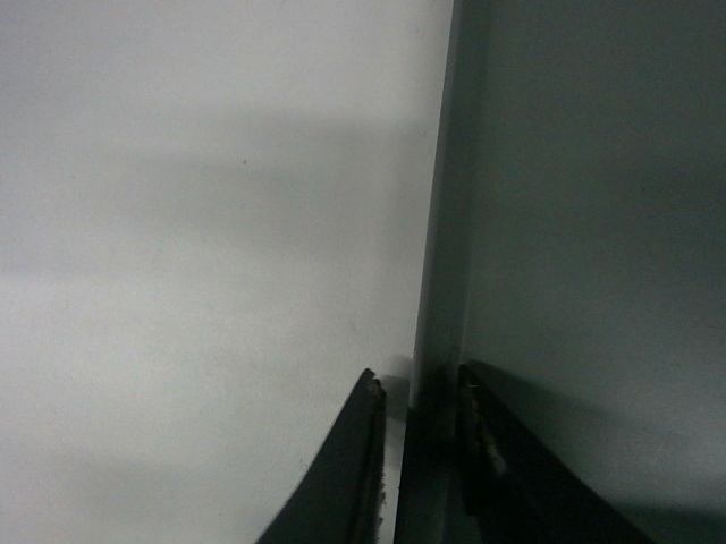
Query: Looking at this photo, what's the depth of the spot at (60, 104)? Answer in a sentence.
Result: Its depth is about 0.126 meters.
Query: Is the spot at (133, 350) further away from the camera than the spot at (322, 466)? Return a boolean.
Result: True
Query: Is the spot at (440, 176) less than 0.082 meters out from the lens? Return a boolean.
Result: False
